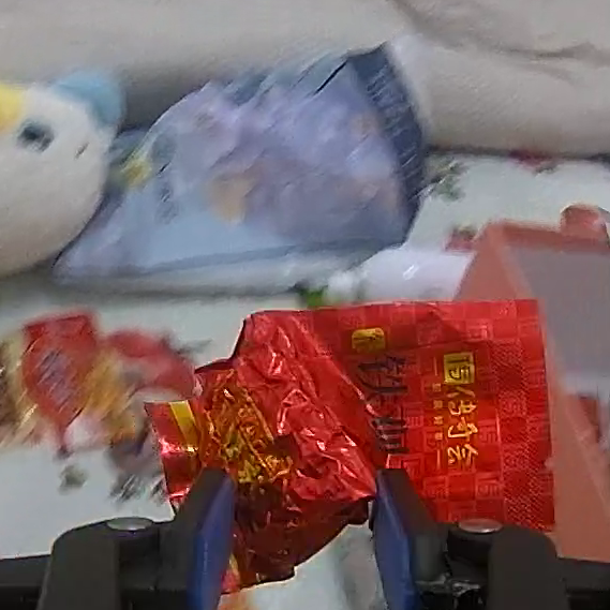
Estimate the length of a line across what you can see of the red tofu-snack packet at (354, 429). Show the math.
True size: about 8.3 cm
Edge pixels: (165, 465), (547, 394)
Size in the image = sqrt((547 - 165)^2 + (465 - 394)^2) = 389 px
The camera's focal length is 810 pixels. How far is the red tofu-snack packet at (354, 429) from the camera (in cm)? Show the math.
Distance from the camera = focal length * true size / size in the image = 810 * 8.3 / 389 = 17.3 cm
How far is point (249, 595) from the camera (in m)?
0.37
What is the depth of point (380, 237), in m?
0.53
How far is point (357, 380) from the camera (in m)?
0.17
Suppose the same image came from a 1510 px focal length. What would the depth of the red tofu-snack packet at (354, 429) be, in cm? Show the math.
Distance from the camera = focal length * true size / size in the image = 1510 * 8.3 / 389 = 32.2 cm
